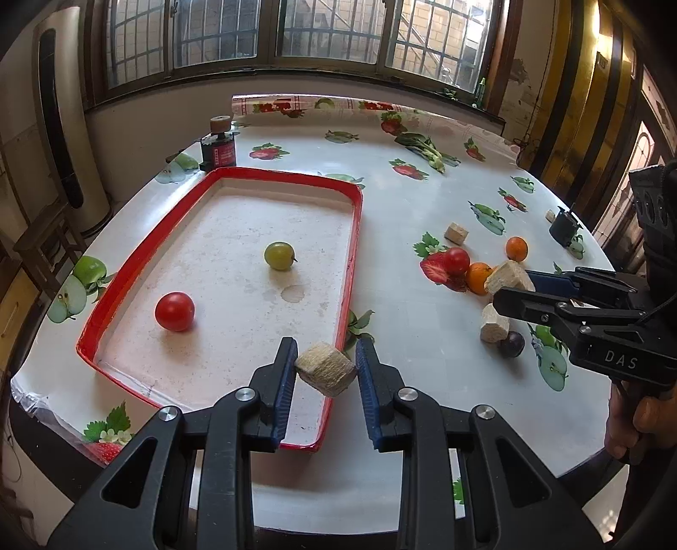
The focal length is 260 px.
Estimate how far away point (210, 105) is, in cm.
113.3
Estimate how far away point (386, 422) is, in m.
0.069
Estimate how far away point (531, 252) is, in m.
0.328
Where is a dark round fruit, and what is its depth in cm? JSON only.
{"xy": [511, 346], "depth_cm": 18.9}
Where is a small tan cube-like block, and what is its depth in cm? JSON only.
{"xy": [323, 367], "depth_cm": 10.6}
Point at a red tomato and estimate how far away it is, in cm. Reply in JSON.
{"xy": [174, 310], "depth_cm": 17.4}
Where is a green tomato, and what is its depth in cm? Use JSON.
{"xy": [278, 254], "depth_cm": 23.1}
